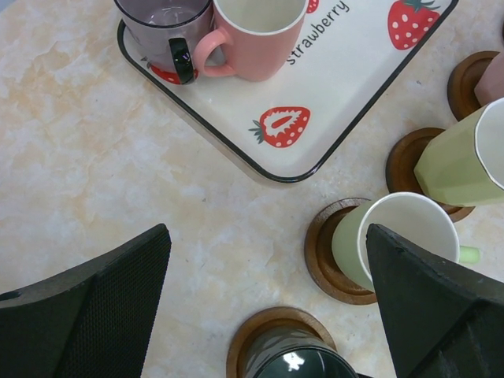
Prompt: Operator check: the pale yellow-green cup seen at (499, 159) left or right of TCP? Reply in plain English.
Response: Right, as far as I can tell.

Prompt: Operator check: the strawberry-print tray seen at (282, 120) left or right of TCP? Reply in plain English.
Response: Right, as far as I can tell.

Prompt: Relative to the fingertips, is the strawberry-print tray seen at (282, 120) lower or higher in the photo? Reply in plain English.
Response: In the photo, the strawberry-print tray seen at (282, 120) appears higher than the fingertips.

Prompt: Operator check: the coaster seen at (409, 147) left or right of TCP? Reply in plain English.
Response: Right, as far as I can tell.

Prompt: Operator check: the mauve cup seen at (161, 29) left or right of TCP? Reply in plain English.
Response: Left, as far as I can tell.

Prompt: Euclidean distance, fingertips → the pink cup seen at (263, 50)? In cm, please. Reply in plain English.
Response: 20.8 centimetres, roughly.

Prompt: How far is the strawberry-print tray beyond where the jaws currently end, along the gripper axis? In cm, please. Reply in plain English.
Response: About 21.8 centimetres.

